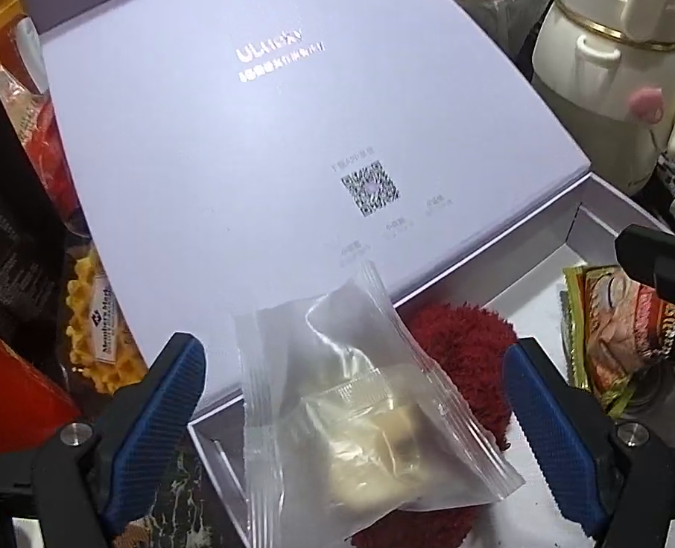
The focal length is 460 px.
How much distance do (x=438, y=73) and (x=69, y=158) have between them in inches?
7.09

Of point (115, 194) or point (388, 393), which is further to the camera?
point (115, 194)

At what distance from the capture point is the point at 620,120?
0.639 ft

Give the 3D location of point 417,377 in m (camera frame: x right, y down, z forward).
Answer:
(0.023, 0.030, 0.128)

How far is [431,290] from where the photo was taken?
183mm

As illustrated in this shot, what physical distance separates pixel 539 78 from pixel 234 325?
0.208 metres

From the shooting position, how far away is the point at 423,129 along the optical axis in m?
0.196

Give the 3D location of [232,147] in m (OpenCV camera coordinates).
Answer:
(-0.045, -0.053, 0.184)

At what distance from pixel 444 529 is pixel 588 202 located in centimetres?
17.4

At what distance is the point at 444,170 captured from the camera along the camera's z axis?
192 millimetres

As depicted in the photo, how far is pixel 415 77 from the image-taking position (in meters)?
0.203

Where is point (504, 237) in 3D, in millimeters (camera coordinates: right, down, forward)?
(73, -15, 191)

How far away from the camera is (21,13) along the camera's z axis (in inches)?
11.20

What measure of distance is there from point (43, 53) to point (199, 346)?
19.6 cm

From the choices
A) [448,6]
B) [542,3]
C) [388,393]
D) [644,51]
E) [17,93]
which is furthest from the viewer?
[542,3]

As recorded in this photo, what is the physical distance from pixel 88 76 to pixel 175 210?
92 millimetres

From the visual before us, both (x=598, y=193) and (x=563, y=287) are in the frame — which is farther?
(x=563, y=287)

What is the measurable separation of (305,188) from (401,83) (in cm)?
7.2

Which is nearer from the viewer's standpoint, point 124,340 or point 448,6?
point 124,340

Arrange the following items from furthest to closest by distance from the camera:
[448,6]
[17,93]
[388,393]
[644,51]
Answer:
[17,93] → [448,6] → [644,51] → [388,393]

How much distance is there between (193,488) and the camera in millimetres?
196

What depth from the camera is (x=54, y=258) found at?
23.0cm

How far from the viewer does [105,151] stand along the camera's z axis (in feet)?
0.584
